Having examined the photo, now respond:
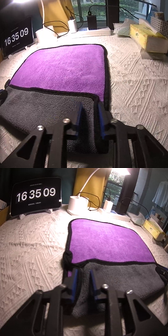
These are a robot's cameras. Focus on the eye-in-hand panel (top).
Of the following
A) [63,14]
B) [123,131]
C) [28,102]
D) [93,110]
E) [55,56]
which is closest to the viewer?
[123,131]

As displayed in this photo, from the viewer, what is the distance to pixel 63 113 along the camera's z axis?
12.7cm

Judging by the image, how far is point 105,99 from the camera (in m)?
0.137

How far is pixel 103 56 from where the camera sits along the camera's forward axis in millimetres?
214

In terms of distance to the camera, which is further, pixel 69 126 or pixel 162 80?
pixel 162 80

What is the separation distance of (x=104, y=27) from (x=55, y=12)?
0.807ft

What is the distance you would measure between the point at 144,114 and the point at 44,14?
521 mm

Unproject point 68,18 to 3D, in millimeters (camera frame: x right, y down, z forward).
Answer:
(-79, -312, 325)

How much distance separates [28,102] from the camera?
0.148 meters

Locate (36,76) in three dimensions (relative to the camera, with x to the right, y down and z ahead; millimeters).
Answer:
(-123, -19, 203)

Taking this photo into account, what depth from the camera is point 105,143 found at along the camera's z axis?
0.088 metres

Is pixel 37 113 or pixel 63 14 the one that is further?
pixel 63 14

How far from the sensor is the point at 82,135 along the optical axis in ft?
0.327

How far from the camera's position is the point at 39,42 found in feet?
1.143

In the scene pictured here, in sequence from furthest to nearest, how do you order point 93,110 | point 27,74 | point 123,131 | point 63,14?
point 63,14 → point 27,74 → point 93,110 → point 123,131

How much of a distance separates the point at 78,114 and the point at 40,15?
0.515 meters

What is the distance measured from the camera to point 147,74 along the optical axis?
0.521 ft

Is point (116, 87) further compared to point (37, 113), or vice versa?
point (116, 87)

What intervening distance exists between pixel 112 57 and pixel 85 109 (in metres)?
0.160

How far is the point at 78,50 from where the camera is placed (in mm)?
251

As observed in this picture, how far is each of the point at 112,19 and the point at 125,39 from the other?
0.210 m

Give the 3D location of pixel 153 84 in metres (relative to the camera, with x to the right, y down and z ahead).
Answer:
(0.145, 0.003, 0.139)
